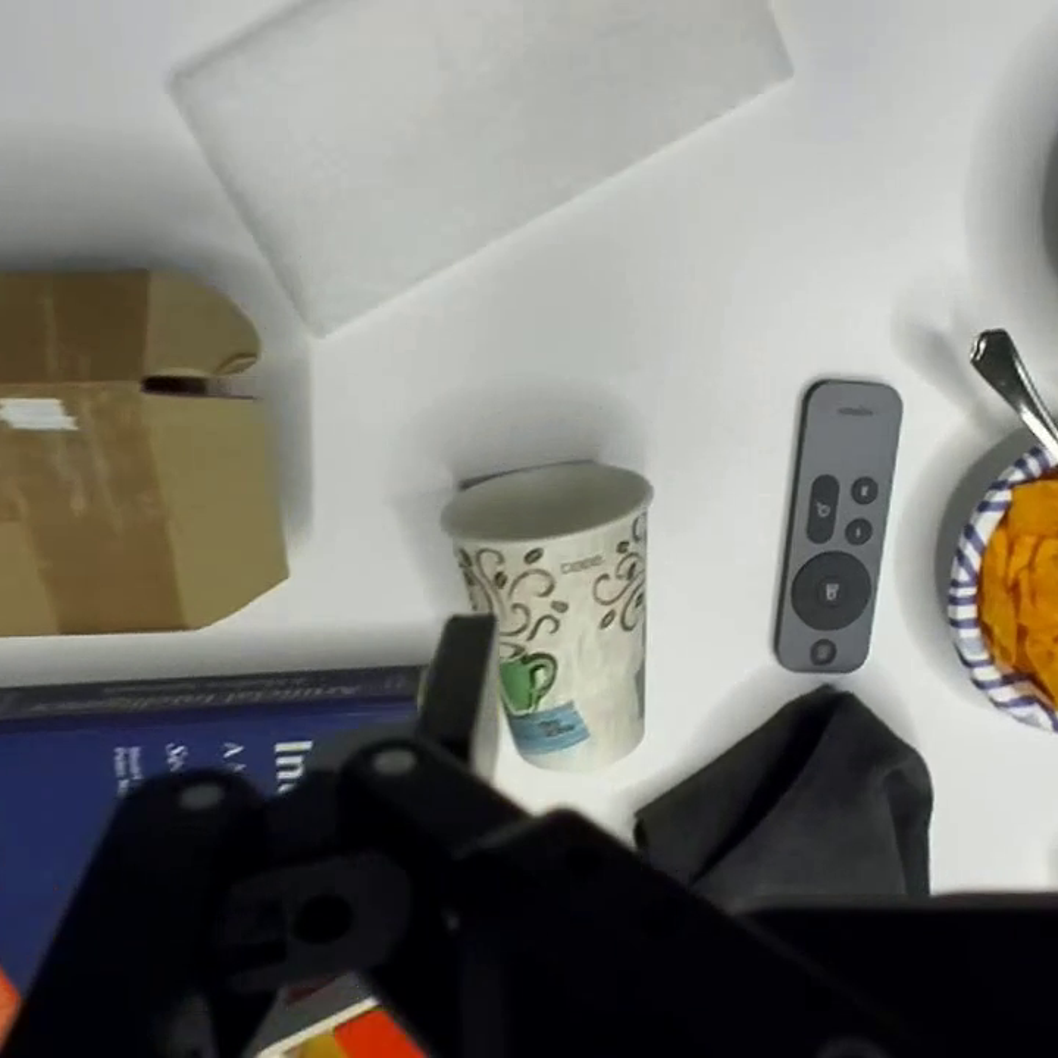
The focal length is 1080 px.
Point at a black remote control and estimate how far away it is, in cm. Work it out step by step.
Location: (839, 526)
Edge pixels: (818, 672), (855, 380)
Apparent size = √((855 − 818)² + (672 − 380)²) = 294 px
Real size ≈ 14.0 cm
Depth = focal length × real size ÷ apparent size = 1080 × 14.0 ÷ 294 = 51.4 cm
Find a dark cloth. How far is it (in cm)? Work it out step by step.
Location: (805, 808)
Edge pixels: (634, 813), (931, 786)
Apparent size = √((931 − 634)² + (813 − 786)²) = 298 px
Real size ≈ 14.3 cm
Depth = focal length × real size ÷ apparent size = 1080 × 14.3 ÷ 298 = 51.8 cm
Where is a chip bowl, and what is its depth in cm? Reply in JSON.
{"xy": [958, 587], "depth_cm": 48.9}
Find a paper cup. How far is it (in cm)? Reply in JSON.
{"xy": [563, 632], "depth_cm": 42.8}
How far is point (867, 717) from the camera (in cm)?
50.6
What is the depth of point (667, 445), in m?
0.493
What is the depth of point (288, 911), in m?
0.110
